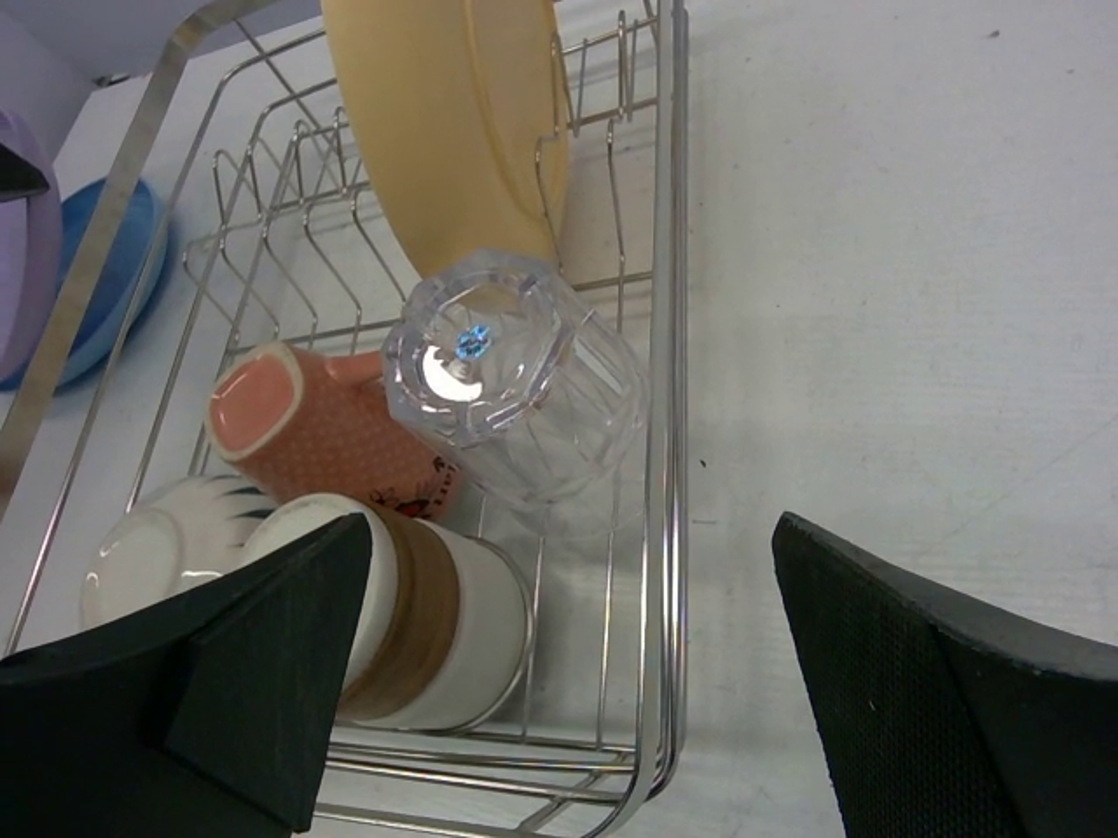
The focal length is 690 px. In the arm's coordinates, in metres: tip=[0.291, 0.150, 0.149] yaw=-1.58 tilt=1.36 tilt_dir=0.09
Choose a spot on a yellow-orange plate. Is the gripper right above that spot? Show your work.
Yellow-orange plate: at (455, 121)
Where the gripper would land: (717, 622)
Gap right in the picture ≈ -0.035 m
Gap up in the picture ≈ 0.131 m
Picture right, in the arm's axes = (cos(yaw), sin(yaw)) = (cos(-1.58), sin(-1.58)) = (-0.009, -1.000)
Picture up, in the arm's axes = (-sin(yaw), cos(yaw)) = (1.000, -0.009)
Move = gap right × picture right + gap up × picture up = -0.035 × (-0.009, -1.000) + 0.131 × (1.000, -0.009) = (0.131, 0.034) m
New position = tip + move = (0.291, 0.150) + (0.131, 0.034) = (0.422, 0.184) m
Distance to move = √(0.131² + 0.034²) = 0.135 m
Lined up (within 0.02 m)? 0.135 ≥ 0.02, so no
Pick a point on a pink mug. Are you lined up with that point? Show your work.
Pink mug: at (308, 428)
Where the gripper would land: (717, 622)
Gap right in the picture ≈ -0.112 m
Gap up in the picture ≈ 0.055 m
Picture right, in the arm's axes = (cos(yaw), sin(yaw)) = (cos(-1.58), sin(-1.58)) = (-0.009, -1.000)
Picture up, in the arm's axes = (-sin(yaw), cos(yaw)) = (1.000, -0.009)
Move = gap right × picture right + gap up × picture up = -0.112 × (-0.009, -1.000) + 0.055 × (1.000, -0.009) = (0.056, 0.112) m
New position = tip + move = (0.291, 0.150) + (0.056, 0.112) = (0.347, 0.262) m
Distance to move = √(0.056² + 0.112²) = 0.125 m
Lined up (within 0.02 m)? 0.125 ≥ 0.02, so no
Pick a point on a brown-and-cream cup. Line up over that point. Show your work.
Brown-and-cream cup: at (448, 622)
Where the gripper would land: (717, 622)
Gap right in the picture ≈ -0.067 m
Gap up in the picture ≈ -0.010 m
Picture right, in the arm's axes = (cos(yaw), sin(yaw)) = (cos(-1.58), sin(-1.58)) = (-0.009, -1.000)
Picture up, in the arm's axes = (-sin(yaw), cos(yaw)) = (1.000, -0.009)
Move = gap right × picture right + gap up × picture up = -0.067 × (-0.009, -1.000) + (-0.010) × (1.000, -0.009) = (-0.009, 0.067) m
New position = tip + move = (0.291, 0.150) + (-0.009, 0.067) = (0.282, 0.217) m
Distance to move = √((-0.009)² + 0.067²) = 0.068 m
Lined up already (within 0.02 m)? 0.068 ≥ 0.02, so no
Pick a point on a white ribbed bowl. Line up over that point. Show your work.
White ribbed bowl: at (140, 552)
Where the gripper would land: (717, 622)
Gap right in the picture ≈ -0.220 m
Gap up in the picture ≈ 0.029 m
Picture right, in the arm's axes = (cos(yaw), sin(yaw)) = (cos(-1.58), sin(-1.58)) = (-0.009, -1.000)
Picture up, in the arm's axes = (-sin(yaw), cos(yaw)) = (1.000, -0.009)
Move = gap right × picture right + gap up × picture up = -0.220 × (-0.009, -1.000) + 0.029 × (1.000, -0.009) = (0.031, 0.220) m
New position = tip + move = (0.291, 0.150) + (0.031, 0.220) = (0.322, 0.370) m
Distance to move = √(0.031² + 0.220²) = 0.222 m
Lined up already (within 0.02 m)? 0.222 ≥ 0.02, so no
